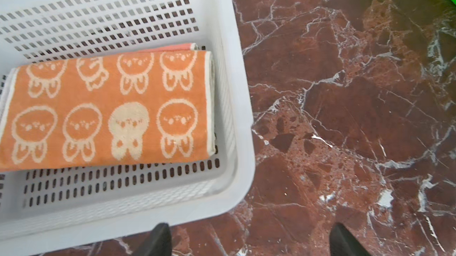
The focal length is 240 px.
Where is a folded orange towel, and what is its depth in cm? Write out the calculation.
Position in the image: (103, 111)
Edges: (2, 113), (212, 103)
Span in pixels = √((212 - 2)² + (113 - 103)²) = 210 px
Real span ≈ 26.0 cm
Depth = focal length · real span / span in pixels = 240 · 26.0 / 210 = 29.7 cm
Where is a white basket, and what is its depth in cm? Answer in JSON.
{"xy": [238, 96], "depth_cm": 21.5}
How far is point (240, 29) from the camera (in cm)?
36.7
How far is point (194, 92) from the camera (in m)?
0.296
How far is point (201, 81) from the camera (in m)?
0.297
